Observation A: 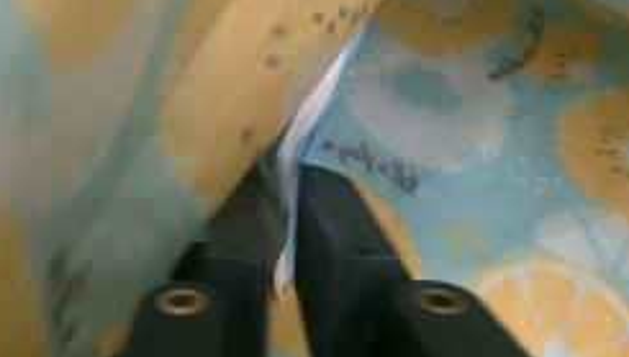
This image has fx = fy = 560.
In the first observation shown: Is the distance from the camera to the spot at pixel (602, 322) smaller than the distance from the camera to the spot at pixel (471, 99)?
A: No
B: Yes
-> B
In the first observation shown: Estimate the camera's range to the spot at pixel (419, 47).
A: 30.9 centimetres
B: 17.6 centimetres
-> B
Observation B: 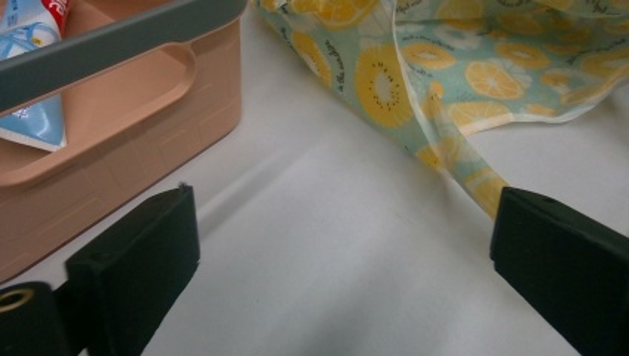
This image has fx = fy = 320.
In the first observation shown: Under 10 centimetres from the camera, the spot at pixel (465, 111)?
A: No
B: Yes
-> A
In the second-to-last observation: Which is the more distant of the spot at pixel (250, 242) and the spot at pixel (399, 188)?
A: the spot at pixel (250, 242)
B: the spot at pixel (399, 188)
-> B
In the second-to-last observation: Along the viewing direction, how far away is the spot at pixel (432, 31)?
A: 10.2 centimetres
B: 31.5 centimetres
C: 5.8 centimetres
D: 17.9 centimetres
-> D
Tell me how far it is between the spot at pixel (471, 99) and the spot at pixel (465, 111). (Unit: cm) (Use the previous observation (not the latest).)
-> 0.5 centimetres
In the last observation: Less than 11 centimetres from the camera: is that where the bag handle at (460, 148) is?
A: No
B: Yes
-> A
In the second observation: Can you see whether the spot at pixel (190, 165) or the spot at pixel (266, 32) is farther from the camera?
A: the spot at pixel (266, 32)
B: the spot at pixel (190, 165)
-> A
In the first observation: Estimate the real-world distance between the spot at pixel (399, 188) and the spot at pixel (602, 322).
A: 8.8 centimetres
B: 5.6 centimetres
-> B
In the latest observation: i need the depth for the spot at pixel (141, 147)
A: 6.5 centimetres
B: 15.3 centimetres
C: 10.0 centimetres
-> B
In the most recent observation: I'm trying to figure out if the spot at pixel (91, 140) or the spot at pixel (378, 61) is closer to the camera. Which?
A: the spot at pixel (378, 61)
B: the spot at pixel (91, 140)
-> B
